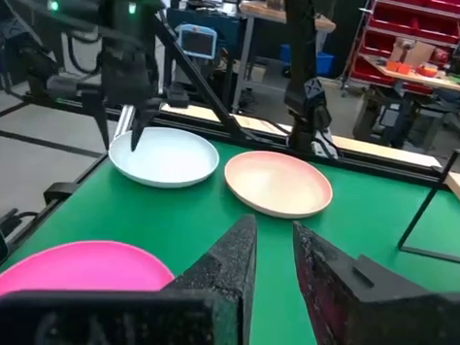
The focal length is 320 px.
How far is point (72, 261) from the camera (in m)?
0.35
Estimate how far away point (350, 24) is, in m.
3.71
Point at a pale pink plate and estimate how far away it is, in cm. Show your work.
Pixel: (275, 183)
Opposite edges: (225, 170), (330, 200)
Span in the image = sqrt((330 - 225)^2 + (200 - 170)^2) = 109 px
Physical span ≈ 18.6 cm
Distance from the camera = focal length * physical span / span in the image = 320 * 18.6 / 109 = 54.6 cm
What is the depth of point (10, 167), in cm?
183.0
